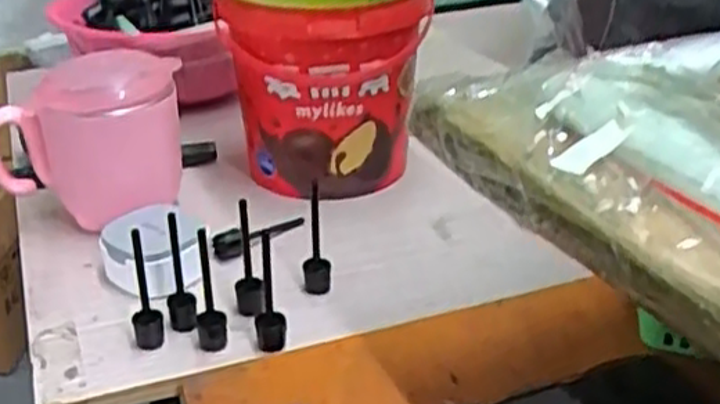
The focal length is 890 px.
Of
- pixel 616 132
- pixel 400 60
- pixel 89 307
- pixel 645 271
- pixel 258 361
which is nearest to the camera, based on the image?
pixel 645 271

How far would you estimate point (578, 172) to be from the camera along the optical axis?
0.287m

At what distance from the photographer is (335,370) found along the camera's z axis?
1.359 ft

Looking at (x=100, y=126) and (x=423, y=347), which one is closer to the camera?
(x=423, y=347)

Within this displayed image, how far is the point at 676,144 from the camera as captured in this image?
0.889 ft

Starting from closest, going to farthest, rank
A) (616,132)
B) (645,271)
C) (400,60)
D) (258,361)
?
1. (645,271)
2. (616,132)
3. (258,361)
4. (400,60)

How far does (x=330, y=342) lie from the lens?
1.426 ft

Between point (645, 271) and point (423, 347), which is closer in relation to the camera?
point (645, 271)

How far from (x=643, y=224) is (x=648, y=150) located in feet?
0.094

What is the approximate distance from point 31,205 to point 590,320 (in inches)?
13.18

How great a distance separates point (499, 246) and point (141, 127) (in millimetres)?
215

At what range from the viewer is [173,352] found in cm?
43.8

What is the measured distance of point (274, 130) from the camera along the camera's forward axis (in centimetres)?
55.7

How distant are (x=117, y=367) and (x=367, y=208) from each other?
202 mm

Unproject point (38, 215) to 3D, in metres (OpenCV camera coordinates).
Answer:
(-0.201, 0.008, 0.551)

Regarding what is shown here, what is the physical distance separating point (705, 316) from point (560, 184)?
7.0 centimetres

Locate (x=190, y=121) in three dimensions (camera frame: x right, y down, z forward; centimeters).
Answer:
(-13.4, -6.4, 69.8)

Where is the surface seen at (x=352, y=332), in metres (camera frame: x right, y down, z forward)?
(-0.004, 0.065, 0.446)

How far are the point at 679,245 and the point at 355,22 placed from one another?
29.7 cm

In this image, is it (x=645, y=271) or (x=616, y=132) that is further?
(x=616, y=132)

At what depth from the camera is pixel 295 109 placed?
0.531 meters

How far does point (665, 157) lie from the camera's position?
10.57 inches

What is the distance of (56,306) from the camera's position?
46.7 cm
